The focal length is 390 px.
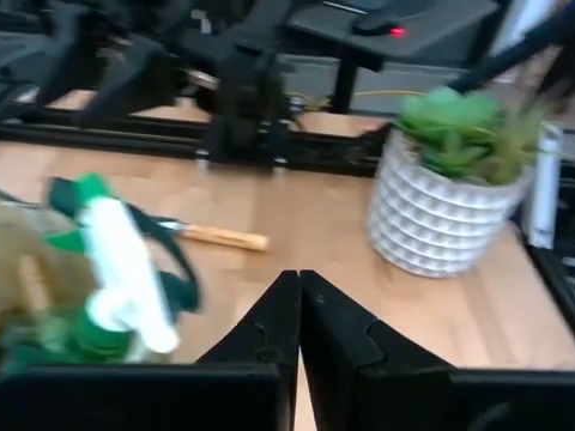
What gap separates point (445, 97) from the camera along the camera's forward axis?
0.398 meters

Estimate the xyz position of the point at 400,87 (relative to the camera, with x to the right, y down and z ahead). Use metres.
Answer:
(0.825, -0.937, 2.914)

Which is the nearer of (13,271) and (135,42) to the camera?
(135,42)

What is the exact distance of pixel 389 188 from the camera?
39.4cm

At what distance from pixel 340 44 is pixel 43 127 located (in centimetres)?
58.8

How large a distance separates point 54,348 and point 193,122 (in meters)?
0.448

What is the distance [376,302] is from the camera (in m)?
0.393

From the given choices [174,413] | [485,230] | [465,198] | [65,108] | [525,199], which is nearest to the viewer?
[174,413]

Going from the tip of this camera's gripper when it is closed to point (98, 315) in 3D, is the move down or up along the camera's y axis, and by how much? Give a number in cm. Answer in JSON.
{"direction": "down", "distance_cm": 3.1}

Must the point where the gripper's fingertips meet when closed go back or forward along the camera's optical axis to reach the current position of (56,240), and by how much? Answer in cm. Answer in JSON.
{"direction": "forward", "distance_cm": 10.3}

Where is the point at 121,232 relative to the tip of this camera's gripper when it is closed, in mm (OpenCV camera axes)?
(-82, -12, 71)

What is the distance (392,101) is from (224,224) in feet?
8.381

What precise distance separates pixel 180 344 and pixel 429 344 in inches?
8.90

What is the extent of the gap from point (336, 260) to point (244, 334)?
36.7 cm

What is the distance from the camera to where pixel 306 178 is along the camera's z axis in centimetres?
53.3

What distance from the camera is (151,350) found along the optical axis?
18.6 cm

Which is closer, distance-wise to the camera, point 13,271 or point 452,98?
point 13,271

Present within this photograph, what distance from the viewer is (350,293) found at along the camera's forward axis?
15.62 inches

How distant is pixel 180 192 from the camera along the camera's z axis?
0.485m

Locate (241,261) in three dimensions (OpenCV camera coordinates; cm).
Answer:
(-5.0, 4.9, 41.1)

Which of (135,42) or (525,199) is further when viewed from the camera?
(525,199)

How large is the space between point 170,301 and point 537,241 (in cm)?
45.4

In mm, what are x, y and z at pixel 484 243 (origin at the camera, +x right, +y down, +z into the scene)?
(194, 28, 396)

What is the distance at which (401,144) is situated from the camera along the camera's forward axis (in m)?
0.382

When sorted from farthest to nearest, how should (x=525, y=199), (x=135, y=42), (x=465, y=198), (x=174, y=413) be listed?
(x=525, y=199) → (x=465, y=198) → (x=135, y=42) → (x=174, y=413)

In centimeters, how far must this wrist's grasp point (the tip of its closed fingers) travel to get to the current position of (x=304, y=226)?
35.3

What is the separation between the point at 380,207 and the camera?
417 millimetres
